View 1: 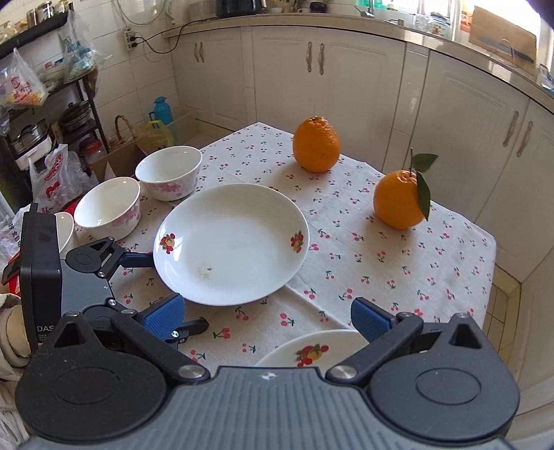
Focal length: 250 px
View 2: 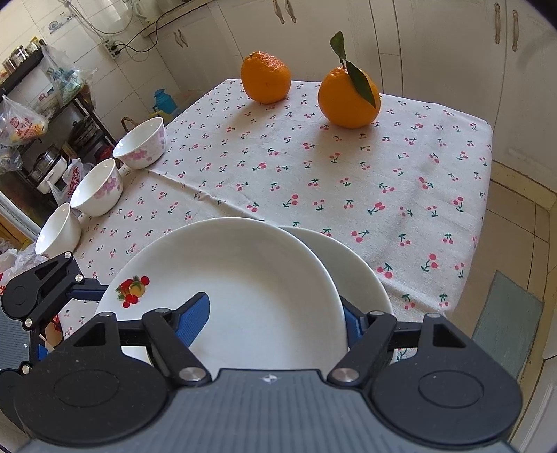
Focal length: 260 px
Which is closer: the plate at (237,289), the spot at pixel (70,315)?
the plate at (237,289)
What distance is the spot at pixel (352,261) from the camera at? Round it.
0.14 metres
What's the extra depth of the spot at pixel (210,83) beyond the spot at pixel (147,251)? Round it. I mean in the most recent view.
1.31 metres
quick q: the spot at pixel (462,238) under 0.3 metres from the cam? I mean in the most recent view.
yep
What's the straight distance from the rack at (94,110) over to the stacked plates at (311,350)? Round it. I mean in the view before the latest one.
1.52 metres
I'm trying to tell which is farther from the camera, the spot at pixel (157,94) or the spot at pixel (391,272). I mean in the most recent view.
the spot at pixel (157,94)
